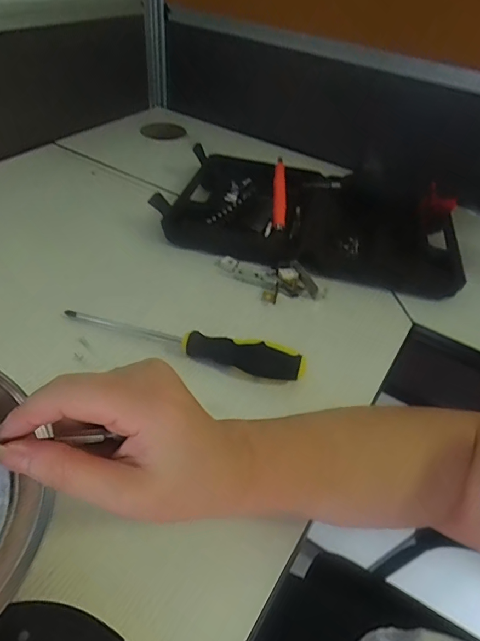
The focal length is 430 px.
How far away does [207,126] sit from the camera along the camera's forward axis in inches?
30.17

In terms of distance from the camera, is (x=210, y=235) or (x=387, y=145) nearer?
(x=210, y=235)

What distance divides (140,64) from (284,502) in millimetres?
837

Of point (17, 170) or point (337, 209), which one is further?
point (17, 170)

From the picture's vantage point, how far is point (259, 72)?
696mm

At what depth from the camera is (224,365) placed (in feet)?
1.232

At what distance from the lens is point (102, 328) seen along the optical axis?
0.406 metres

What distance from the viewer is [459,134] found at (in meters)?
0.596

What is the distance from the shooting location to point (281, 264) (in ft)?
1.595

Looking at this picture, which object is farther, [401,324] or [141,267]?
[141,267]

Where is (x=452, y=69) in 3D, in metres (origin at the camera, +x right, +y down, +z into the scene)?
(0.259, -0.305, 0.530)

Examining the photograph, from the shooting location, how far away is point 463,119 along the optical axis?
580 mm

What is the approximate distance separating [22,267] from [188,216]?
0.214 meters

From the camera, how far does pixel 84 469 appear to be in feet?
0.612

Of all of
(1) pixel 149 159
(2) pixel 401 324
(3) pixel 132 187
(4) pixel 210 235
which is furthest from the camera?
(1) pixel 149 159

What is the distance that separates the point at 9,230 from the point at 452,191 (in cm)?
65.6

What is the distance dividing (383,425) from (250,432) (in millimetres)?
101

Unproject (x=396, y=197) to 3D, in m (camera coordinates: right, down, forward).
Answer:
(0.208, -0.163, 0.579)

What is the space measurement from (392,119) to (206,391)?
1.554 ft

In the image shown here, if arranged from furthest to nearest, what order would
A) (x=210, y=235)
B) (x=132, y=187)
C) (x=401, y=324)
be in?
(x=132, y=187), (x=210, y=235), (x=401, y=324)

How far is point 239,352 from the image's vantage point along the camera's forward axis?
372mm

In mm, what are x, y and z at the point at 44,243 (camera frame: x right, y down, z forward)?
(-243, -95, 542)

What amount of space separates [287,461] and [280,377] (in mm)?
125
